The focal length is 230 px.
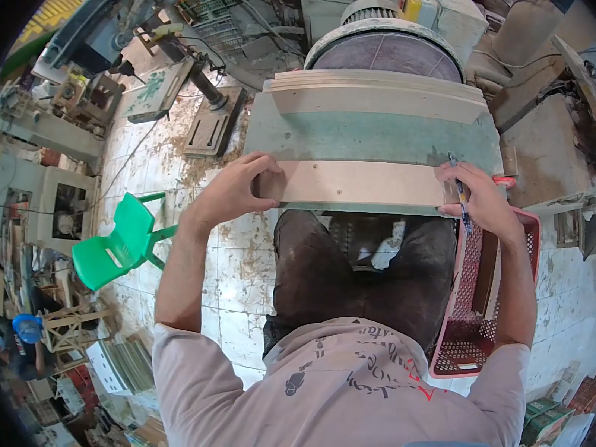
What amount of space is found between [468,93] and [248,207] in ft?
1.398

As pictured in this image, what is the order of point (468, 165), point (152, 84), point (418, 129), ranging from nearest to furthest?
point (468, 165)
point (418, 129)
point (152, 84)

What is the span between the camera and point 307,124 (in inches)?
14.92

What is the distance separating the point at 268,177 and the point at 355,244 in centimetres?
65.9

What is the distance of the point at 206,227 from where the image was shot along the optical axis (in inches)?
11.33

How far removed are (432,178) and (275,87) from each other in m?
0.296

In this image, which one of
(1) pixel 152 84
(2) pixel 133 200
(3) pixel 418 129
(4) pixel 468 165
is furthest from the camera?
(2) pixel 133 200

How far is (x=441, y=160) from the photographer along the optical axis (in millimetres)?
336

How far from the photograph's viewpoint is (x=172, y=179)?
1138 mm

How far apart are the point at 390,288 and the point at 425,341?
15.4 centimetres

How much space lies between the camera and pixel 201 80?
34.92 inches

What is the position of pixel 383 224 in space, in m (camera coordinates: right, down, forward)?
(0.358, 0.005, 0.918)

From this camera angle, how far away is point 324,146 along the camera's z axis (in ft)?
1.218

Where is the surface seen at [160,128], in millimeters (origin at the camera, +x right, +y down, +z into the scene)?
(-900, -617, 1204)

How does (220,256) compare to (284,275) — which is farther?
(220,256)

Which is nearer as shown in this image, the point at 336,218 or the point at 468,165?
the point at 468,165

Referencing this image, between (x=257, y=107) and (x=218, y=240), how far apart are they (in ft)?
2.541

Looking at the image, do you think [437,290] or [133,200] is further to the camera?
[133,200]

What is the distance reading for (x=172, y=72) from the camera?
0.605 meters

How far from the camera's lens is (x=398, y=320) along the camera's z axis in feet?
1.302

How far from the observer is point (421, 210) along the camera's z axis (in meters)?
0.332

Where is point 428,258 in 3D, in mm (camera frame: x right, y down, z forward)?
(302, 81, 469)

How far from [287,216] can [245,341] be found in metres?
0.701
